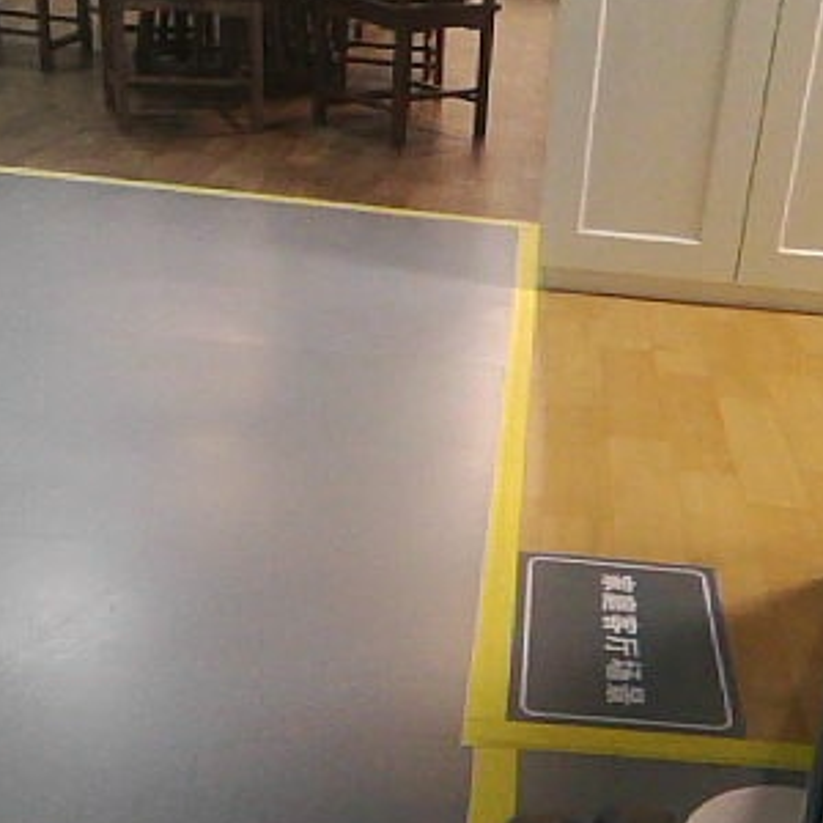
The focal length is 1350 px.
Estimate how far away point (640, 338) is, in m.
3.14
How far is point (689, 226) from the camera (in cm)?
341.8
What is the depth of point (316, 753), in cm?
163.3
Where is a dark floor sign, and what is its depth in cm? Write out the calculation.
Location: (624, 643)
Opposite edges: (519, 635), (727, 650)
Size in pixels = √((727 - 519)² + (650 - 635)²) = 209 px
Physical size ≈ 29.7 cm
Distance from the camera = focal length × physical size / size in pixels = 1350 × 29.7 / 209 = 191.8 cm
